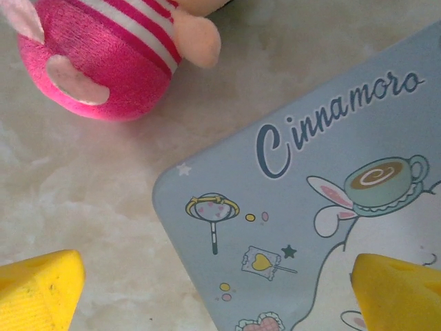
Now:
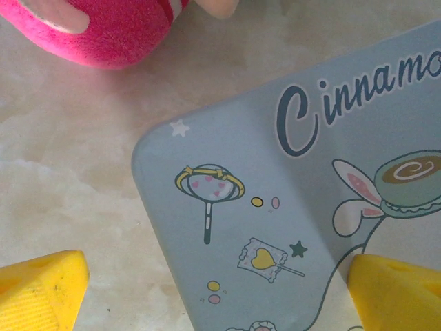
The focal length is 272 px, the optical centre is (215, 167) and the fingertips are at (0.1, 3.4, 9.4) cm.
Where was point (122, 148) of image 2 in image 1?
[145, 181]
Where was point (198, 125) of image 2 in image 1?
[198, 165]
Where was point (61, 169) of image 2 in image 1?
[100, 205]
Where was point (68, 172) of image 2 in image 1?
[106, 206]
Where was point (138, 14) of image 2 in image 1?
[144, 79]
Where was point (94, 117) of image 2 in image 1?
[120, 159]
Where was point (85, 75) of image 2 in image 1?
[110, 127]
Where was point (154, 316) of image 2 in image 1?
[190, 321]
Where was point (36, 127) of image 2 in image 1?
[77, 174]
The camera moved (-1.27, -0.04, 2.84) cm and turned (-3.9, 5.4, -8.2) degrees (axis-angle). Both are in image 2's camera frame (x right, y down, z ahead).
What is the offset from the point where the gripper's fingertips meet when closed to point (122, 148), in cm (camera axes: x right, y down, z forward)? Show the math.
Match in image 1: (145, 181)
Lens distortion: small
Without the rotation = (145, 181) rotated by (3.9, -5.4, 8.2) degrees = (117, 150)
Disparity in x = 117 − 122 = -5 px, too small to triangulate
Depth ≈ 16.0 cm
Right of the camera = (x − centre x) × depth ÷ focal length = (122 − 215) × 16.0 ÷ 272 = -5.5 cm
Down from the camera = (y − centre y) × depth ÷ focal length = (148 − 167) × 16.0 ÷ 272 = -1.1 cm
From the fingertips = (right, down, depth) − fingertips = (-5.5, -1.1, 16.0) − (0.1, 3.4, 9.4) = (-5.6, -4.5, 6.6) cm
Would closing now pinch that exact spot? no
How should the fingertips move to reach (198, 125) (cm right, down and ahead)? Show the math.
Match in image 1: (198, 165)
Lens distortion: small
Without the rotation = (198, 165) rotated by (3.9, -5.4, 8.2) degrees = (174, 142)
Disparity in x = 174 − 198 = -24 px
Pixels from centre = 174 − 215 = -41 px
Depth = (focal length × move right − pixels from centre × move ahead) ÷ disparity = (272 × (-1.27) − (-41) × 2.84) ÷ (-24) = (-345.44 − (-116.44)) ÷ (-24) = -229 ÷ (-24) = 9.5 cm
Right of the camera = (x − centre x) × depth ÷ focal length = (198 − 215) × 9.5 ÷ 272 = -0.6 cm
Down from the camera = (y − centre y) × depth ÷ focal length = (125 − 167) × 9.5 ÷ 272 = -1.5 cm
From the fingertips = (right, down, depth) − fingertips = (-0.6, -1.5, 9.5) − (0.1, 3.4, 9.4) = (-0.7, -4.9, 0.1) cm
Would closing now pinch that exact spot? no
